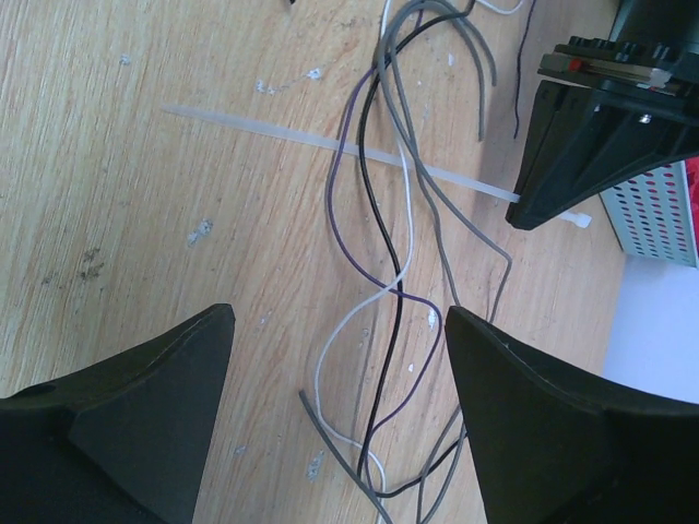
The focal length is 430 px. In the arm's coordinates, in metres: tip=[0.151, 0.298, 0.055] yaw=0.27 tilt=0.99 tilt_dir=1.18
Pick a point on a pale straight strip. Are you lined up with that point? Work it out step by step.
Pale straight strip: pixel (232, 120)
Going straight down, the gripper lands at: (260, 293)
Offset right in the picture: about -0.012 m
Offset up in the picture: about 0.071 m
Picture right, in the arm's axes = (cos(yaw), sin(yaw)) = (cos(0.27), sin(0.27)) = (0.964, 0.267)
Picture up, in the arm's axes = (-sin(yaw), cos(yaw)) = (-0.267, 0.964)
Move = offset right * picture right + offset up * picture up = -0.012 * (0.964, 0.267) + 0.071 * (-0.267, 0.964) = (-0.031, 0.065) m
New position = tip + move = (0.151, 0.298) + (-0.031, 0.065) = (0.120, 0.363) m
Length of the move = sqrt((-0.031)^2 + 0.065^2) = 0.072 m
Lined up (within 0.02 m)? 0.072 >= 0.02, so no
